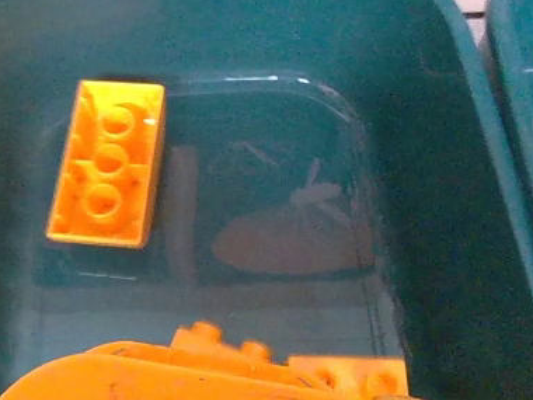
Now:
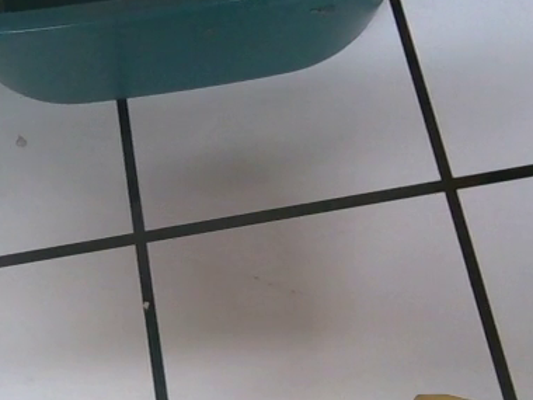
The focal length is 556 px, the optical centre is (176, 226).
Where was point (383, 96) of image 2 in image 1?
out of view
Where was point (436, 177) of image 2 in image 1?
out of view
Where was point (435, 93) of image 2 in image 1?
out of view
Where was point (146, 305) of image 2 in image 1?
out of view
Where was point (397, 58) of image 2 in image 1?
out of view
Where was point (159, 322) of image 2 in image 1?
out of view
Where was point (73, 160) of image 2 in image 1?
out of view
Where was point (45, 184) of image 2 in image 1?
out of view
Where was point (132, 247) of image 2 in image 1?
out of view
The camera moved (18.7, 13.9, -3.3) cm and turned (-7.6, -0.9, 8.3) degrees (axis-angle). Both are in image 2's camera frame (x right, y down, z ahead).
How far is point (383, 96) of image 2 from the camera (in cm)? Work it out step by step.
Same point in image 1: out of view, so can't triangulate
Depth ≈ 18.4 cm
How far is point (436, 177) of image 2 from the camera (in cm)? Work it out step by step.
Same point in image 1: out of view, so can't triangulate
Depth ≈ 17.5 cm
